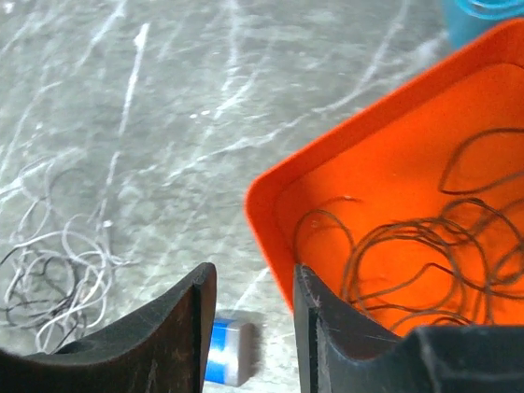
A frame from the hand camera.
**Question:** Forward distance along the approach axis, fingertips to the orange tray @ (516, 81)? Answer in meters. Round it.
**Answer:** About 0.14 meters.

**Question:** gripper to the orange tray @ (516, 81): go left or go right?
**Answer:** Right.

